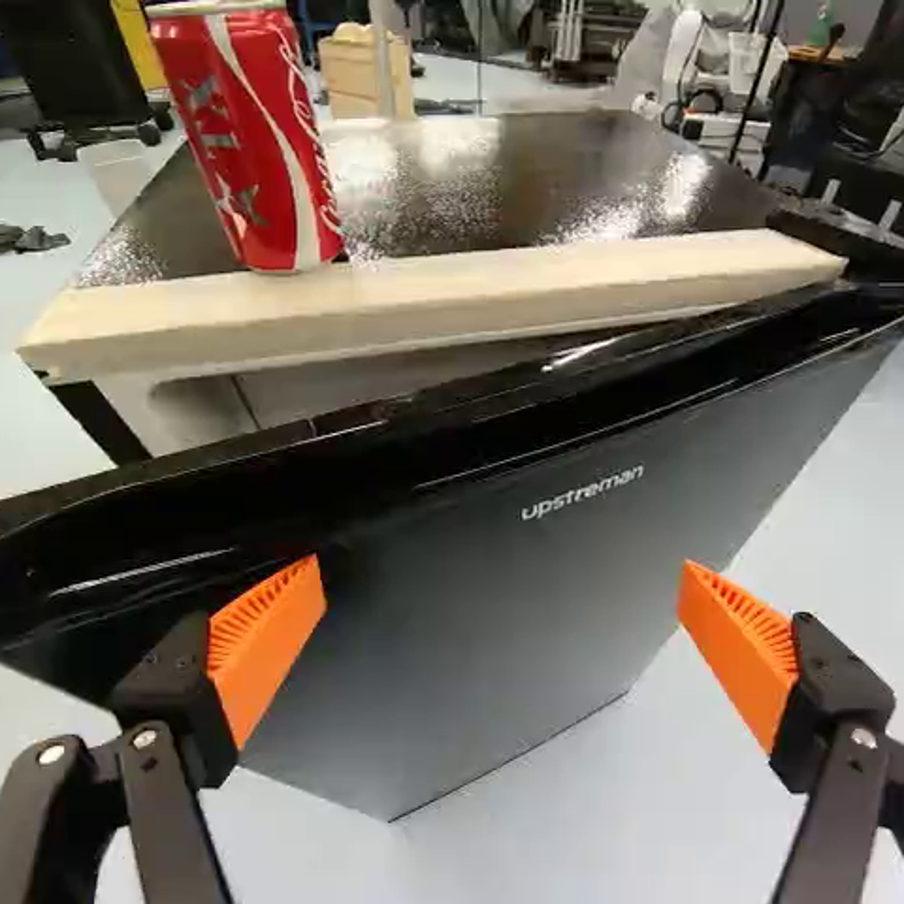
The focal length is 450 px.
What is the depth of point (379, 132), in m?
0.432
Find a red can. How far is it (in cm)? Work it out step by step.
Pixel: (255, 144)
Endpoints: (192, 150), (315, 121)
Span in the image = √((315 - 192)² + (150 - 121)²) = 126 px
Physical span ≈ 5.6 cm
Distance = focal length × physical span / span in the image = 450 × 5.6 / 126 = 20.0 cm
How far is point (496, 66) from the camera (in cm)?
524.8
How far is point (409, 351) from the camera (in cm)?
26.1
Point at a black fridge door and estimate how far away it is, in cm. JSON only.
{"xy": [505, 565], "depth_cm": 25.1}
